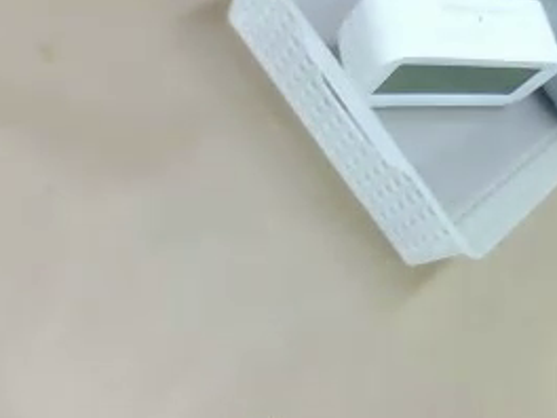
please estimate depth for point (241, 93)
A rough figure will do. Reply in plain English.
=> Close to 46 cm.
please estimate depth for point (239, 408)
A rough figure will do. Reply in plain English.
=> Close to 40 cm.
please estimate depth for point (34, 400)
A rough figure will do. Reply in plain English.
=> Close to 37 cm.
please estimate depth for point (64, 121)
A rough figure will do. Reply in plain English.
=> Close to 41 cm.
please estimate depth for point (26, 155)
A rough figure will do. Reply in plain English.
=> Close to 40 cm.
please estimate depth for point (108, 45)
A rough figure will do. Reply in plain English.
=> Close to 44 cm.
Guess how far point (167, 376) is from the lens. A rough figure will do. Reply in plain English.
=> Maybe 39 cm.
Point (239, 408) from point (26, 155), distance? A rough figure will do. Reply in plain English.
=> Around 18 cm.
